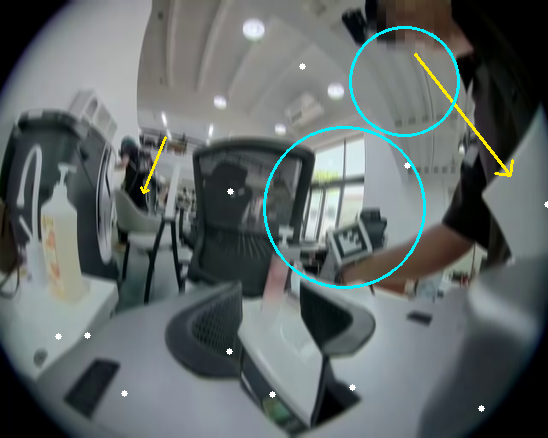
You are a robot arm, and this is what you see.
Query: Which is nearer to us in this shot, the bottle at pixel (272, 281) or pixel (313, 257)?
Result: pixel (313, 257)
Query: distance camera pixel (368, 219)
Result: 1.636 meters
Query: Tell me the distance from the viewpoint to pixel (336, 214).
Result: 4.473 meters
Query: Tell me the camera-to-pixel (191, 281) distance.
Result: 0.500 meters
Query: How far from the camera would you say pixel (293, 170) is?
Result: 0.389 meters
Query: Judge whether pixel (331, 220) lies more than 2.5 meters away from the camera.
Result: yes
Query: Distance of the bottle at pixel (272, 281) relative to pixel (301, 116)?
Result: 6.129 meters
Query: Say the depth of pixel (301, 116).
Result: 4.398 meters
